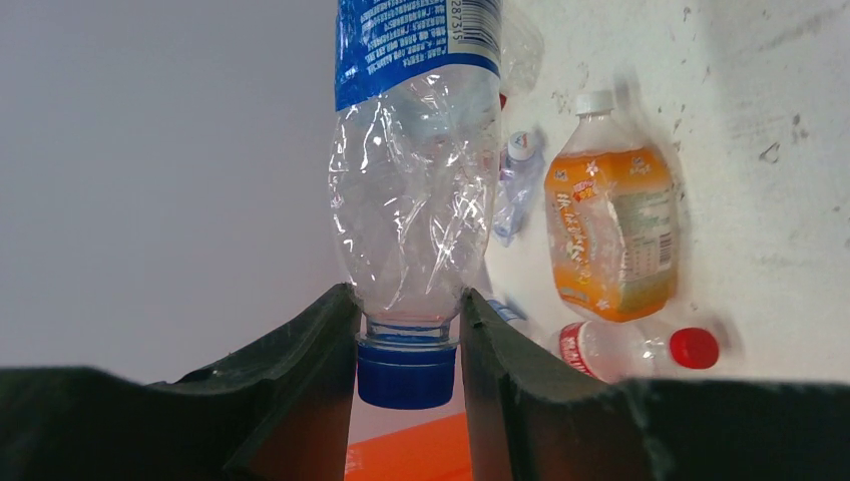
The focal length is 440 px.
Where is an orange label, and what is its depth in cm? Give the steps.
Location: (609, 189)
Edges: (605, 154), (619, 320)
Span in pixels = √((619 - 605)² + (320 - 154)²) = 167 px
Real span ≈ 13.9 cm
Depth = focal length × real span / span in pixels = 440 × 13.9 / 167 = 36.6 cm
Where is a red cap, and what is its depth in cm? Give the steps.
Location: (695, 350)
Edges: (694, 328), (694, 368)
Span in pixels = 368 - 328 = 40 px
Real span ≈ 3.0 cm
Depth = focal length × real span / span in pixels = 440 × 3.0 / 40 = 33.0 cm
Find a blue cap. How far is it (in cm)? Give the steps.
Location: (405, 378)
Edges: (358, 375), (453, 378)
Span in pixels = √((453 - 358)² + (378 - 375)²) = 95 px
Real span ≈ 2.6 cm
Depth = focal length × real span / span in pixels = 440 × 2.6 / 95 = 12.0 cm
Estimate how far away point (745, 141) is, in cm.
28.7
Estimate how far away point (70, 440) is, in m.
0.033
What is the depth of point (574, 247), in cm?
39.7
